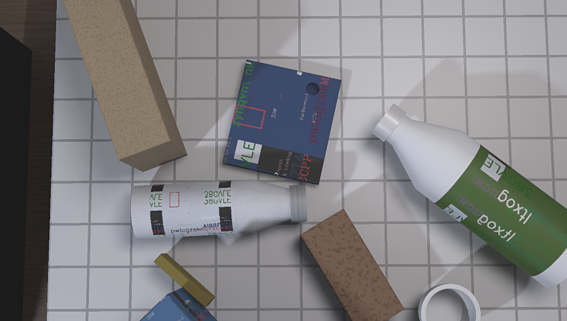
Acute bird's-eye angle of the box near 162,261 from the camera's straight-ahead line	46 deg
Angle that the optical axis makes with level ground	84 deg
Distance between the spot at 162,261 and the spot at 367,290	16 cm
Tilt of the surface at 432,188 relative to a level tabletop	57 deg
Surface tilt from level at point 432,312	0 deg
